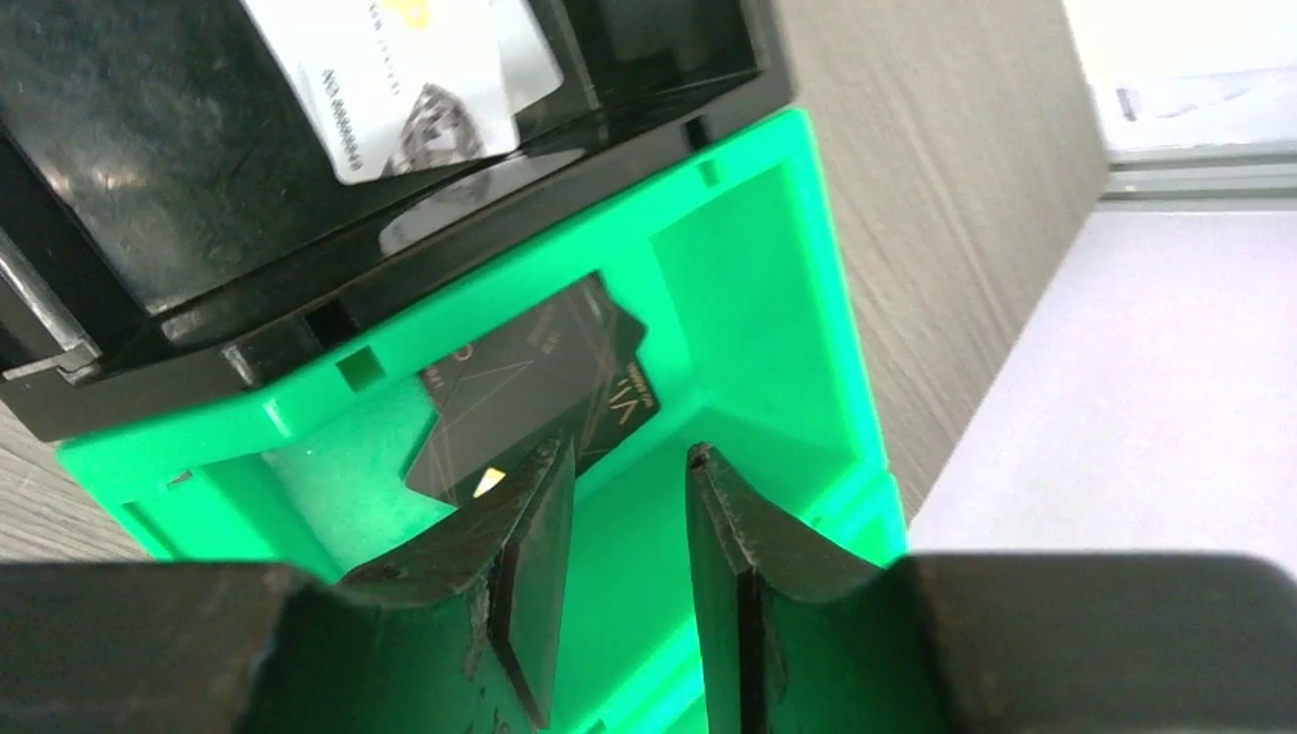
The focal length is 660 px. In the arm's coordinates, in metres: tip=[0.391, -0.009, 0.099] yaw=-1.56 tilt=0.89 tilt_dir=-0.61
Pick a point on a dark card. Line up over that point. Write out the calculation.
Dark card: at (546, 378)
Spot straight below the gripper: (486, 395)
Gap right in the image ≈ 0.022 m
Gap up in the image ≈ 0.003 m
Image right, in the arm's axes = (cos(yaw), sin(yaw)) = (cos(-1.56), sin(-1.56)) = (0.011, -1.000)
Image up, in the arm's axes = (-sin(yaw), cos(yaw)) = (1.000, 0.011)
Move = gap right × image right + gap up × image up = 0.022 × (0.011, -1.000) + 0.003 × (1.000, 0.011) = (0.003, -0.022) m
Target = tip + move = (0.391, -0.009) + (0.003, -0.022) = (0.394, -0.031) m
Length of the move = √(0.003² + (-0.022)²) = 0.022 m
Lined up before the move (within 0.02 m)? 0.022 ≥ 0.02, so no
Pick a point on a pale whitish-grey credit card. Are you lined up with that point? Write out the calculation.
Pale whitish-grey credit card: at (416, 72)
Spot straight below the gripper: (486, 395)
Gap right in the image ≈ -0.018 m
Gap up in the image ≈ 0.094 m
Image right, in the arm's axes = (cos(yaw), sin(yaw)) = (cos(-1.56), sin(-1.56)) = (0.011, -1.000)
Image up, in the arm's axes = (-sin(yaw), cos(yaw)) = (1.000, 0.011)
Move = gap right × image right + gap up × image up = -0.018 × (0.011, -1.000) + 0.094 × (1.000, 0.011) = (0.094, 0.019) m
Target = tip + move = (0.391, -0.009) + (0.094, 0.019) = (0.485, 0.010) m
Length of the move = √(0.094² + 0.019²) = 0.096 m
Lined up (within 0.02 m)? 0.096 ≥ 0.02, so no
